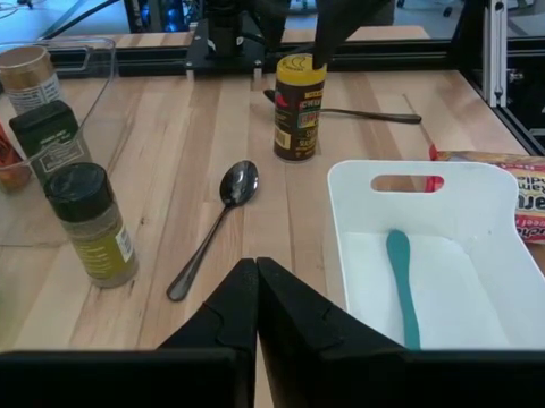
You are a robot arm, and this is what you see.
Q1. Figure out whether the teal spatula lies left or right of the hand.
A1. Right

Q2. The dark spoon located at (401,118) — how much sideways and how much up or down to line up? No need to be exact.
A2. Right: 22 cm / up: 0 cm

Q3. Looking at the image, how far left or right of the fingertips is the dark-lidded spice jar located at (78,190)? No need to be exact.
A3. Left: 11 cm

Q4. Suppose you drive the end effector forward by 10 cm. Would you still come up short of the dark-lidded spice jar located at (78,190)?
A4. Yes

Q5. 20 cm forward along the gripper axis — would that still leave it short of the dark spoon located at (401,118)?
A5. Yes

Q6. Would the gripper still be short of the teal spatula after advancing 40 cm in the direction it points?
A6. No

